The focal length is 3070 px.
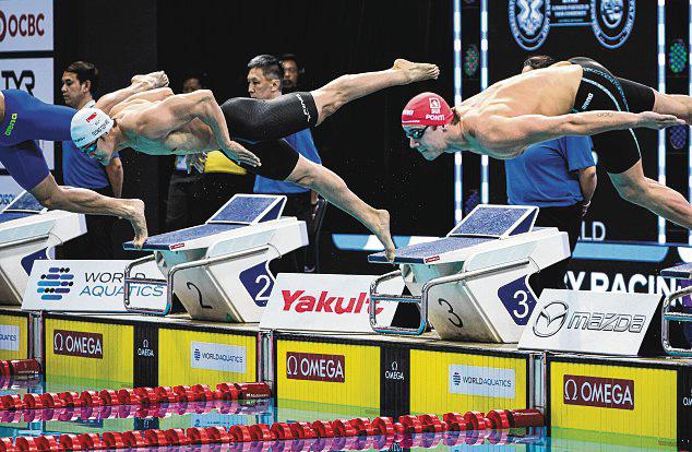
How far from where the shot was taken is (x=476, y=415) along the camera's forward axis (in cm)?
1739

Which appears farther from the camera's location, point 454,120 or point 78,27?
point 78,27

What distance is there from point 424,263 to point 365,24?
9845 mm

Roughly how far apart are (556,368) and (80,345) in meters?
6.01

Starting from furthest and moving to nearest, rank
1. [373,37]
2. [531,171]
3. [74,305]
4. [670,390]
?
1. [373,37]
2. [74,305]
3. [531,171]
4. [670,390]

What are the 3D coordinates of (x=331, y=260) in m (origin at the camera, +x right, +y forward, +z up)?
(-0.14, 28.20, -0.32)

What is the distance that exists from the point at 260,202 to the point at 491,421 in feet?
17.2

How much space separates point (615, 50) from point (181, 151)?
19.6 feet

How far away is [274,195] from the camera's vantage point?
72.3 feet

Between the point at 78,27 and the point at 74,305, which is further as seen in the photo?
the point at 78,27

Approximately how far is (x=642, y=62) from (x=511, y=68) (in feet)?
5.86

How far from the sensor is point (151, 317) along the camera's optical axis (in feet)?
72.7

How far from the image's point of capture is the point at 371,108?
28.0m

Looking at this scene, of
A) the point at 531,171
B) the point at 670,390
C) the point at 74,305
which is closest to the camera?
the point at 670,390

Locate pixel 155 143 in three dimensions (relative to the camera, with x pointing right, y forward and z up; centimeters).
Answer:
(-114, 1841, 49)

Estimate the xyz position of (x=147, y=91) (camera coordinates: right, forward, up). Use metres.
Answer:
(-1.33, 20.67, 0.91)

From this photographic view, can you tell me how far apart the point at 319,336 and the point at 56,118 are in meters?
2.19

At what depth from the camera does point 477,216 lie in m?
19.6

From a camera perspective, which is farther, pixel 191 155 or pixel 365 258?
pixel 365 258

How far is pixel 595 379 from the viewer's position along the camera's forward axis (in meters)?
16.9

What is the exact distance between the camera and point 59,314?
22578 mm

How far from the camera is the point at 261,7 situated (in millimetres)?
29422

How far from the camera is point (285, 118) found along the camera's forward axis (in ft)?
60.9
